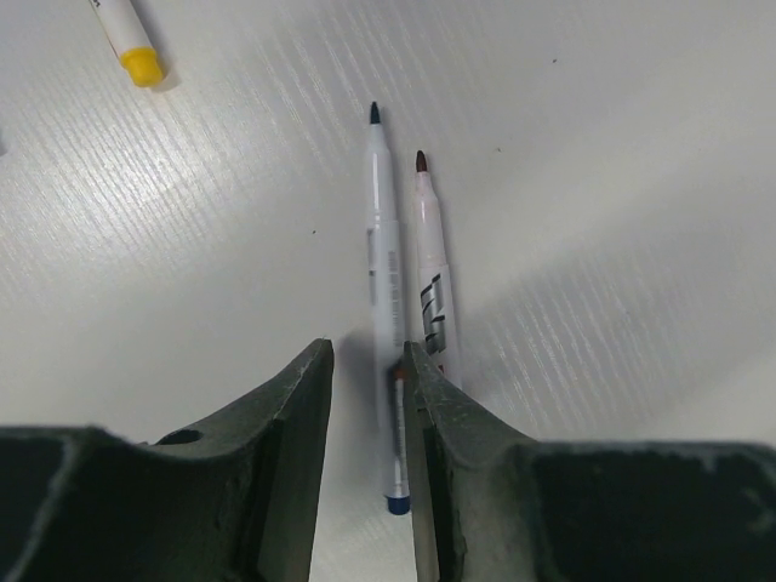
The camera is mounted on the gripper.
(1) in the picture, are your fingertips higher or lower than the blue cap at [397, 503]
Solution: Higher.
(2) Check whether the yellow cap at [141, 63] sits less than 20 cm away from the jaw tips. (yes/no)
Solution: Yes.
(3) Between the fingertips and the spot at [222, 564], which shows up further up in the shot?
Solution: The fingertips.
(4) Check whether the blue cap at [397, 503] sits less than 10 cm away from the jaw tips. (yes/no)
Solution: Yes.
